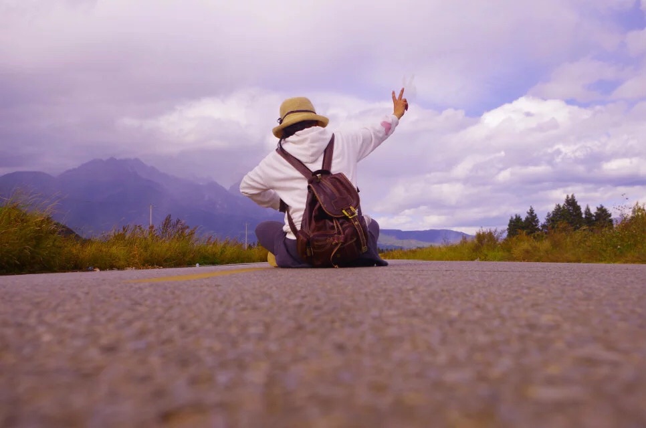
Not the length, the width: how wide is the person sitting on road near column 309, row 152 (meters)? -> Around 0.878 m across.
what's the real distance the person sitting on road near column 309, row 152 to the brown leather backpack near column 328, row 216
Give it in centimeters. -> Best guess: 39.2 cm.
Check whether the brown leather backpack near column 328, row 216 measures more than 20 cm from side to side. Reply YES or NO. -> YES
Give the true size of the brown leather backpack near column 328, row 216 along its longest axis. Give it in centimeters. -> close to 60.4 cm
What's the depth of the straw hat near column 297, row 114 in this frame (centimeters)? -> 409.6 cm.
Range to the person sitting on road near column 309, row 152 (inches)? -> The depth is 151.7 in.
